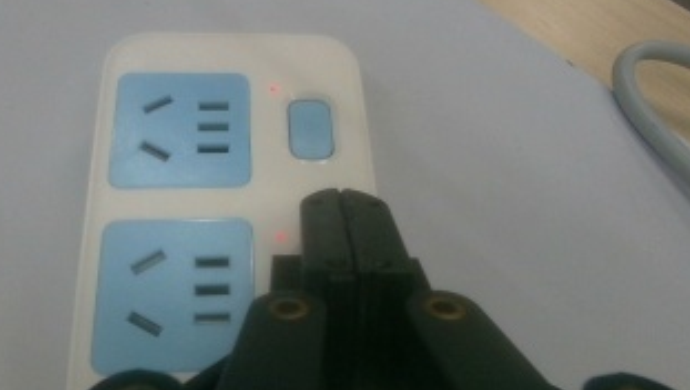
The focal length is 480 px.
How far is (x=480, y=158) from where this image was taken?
0.172 metres

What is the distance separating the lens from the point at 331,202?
106 mm

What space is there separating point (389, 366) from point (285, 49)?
0.094 metres

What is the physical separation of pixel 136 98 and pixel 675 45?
0.198 meters

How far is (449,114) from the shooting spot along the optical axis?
17.7cm

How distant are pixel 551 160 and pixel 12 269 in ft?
0.578

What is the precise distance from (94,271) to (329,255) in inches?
2.28

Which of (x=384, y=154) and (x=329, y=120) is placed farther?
(x=384, y=154)

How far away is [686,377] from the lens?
0.504ft

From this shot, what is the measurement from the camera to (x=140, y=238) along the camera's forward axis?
108 mm

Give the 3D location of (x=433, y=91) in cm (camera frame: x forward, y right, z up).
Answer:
(17.9, 3.2, 3.7)

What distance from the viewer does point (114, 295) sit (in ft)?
0.334

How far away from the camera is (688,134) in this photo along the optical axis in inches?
8.16

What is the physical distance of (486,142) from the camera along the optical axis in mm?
175

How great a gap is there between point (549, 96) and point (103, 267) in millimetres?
164

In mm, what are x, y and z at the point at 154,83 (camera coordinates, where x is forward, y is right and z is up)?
(125, -51, 30)

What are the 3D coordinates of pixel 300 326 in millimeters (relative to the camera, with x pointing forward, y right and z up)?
(68, -6, -19)

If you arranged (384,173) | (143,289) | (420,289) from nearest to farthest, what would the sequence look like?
1. (420,289)
2. (143,289)
3. (384,173)

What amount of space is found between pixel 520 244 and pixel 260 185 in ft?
0.293

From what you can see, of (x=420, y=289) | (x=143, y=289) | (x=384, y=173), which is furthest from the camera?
(x=384, y=173)

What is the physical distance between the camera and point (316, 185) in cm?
12.3

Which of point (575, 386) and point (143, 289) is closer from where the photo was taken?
point (143, 289)

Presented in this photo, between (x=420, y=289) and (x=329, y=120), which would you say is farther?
(x=329, y=120)
